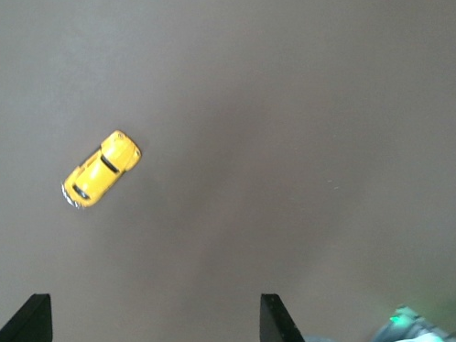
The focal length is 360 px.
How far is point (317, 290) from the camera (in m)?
0.549
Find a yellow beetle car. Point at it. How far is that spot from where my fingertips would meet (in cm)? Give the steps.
Where the fingertips would meet: at (157, 301), depth ≈ 16.4 cm
Yellow beetle car: at (118, 154), depth ≈ 43.6 cm
Ahead = object depth - fingertip depth = 43.6 - 16.4 = 27.2 cm
Right of the fingertips ≈ -6.4 cm
Down from the fingertips ≈ -7.8 cm
Total distance = √(ahead² + right² + down²) = √(27.2² + (-6.4)² + (-7.8)²) = 29.0 cm
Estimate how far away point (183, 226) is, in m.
0.495
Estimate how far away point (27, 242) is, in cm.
46.6
